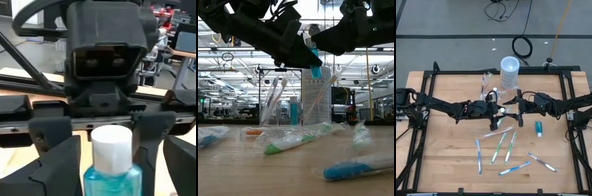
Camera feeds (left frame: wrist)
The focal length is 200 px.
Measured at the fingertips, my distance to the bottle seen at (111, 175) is 0.8 in.
